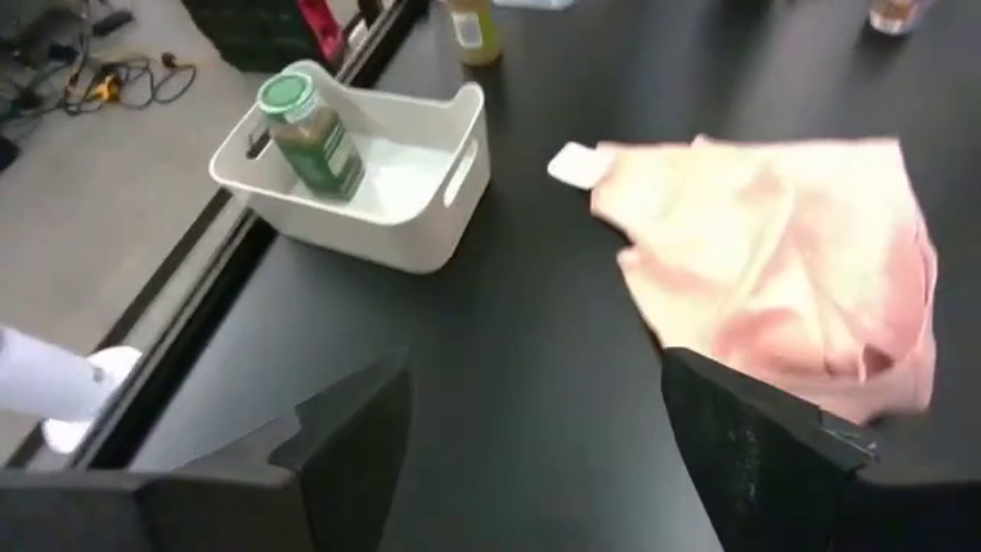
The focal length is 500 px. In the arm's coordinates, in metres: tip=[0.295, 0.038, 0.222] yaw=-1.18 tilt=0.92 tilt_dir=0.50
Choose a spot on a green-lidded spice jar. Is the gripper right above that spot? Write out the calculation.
Green-lidded spice jar: at (308, 131)
Spot straight below the gripper: (565, 509)
Gap right in the image ~ -0.173 m
Gap up in the image ~ 0.256 m
Image right, in the arm's axes = (cos(yaw), sin(yaw)) = (cos(-1.18), sin(-1.18)) = (0.381, -0.925)
Image up, in the arm's axes = (-sin(yaw), cos(yaw)) = (0.925, 0.381)
Move = gap right * image right + gap up * image up = -0.173 * (0.381, -0.925) + 0.256 * (0.925, 0.381) = (0.171, 0.258) m
New position = tip + move = (0.295, 0.038) + (0.171, 0.258) = (0.466, 0.296) m
Length of the move = sqrt(0.171**2 + 0.258**2) = 0.310 m
Lined up (within 0.02 m)? 0.310 >= 0.02, so no
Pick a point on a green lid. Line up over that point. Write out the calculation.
Green lid: at (287, 89)
Spot straight below the gripper: (565, 509)
Gap right in the image ~ -0.182 m
Gap up in the image ~ 0.273 m
Image right, in the arm's axes = (cos(yaw), sin(yaw)) = (cos(-1.18), sin(-1.18)) = (0.381, -0.925)
Image up, in the arm's axes = (-sin(yaw), cos(yaw)) = (0.925, 0.381)
Move = gap right * image right + gap up * image up = -0.182 * (0.381, -0.925) + 0.273 * (0.925, 0.381) = (0.183, 0.272) m
New position = tip + move = (0.295, 0.038) + (0.183, 0.272) = (0.478, 0.310) m
Length of the move = sqrt(0.183**2 + 0.272**2) = 0.328 m
Lined up to begin with (within 0.02 m)? 0.328 >= 0.02, so no
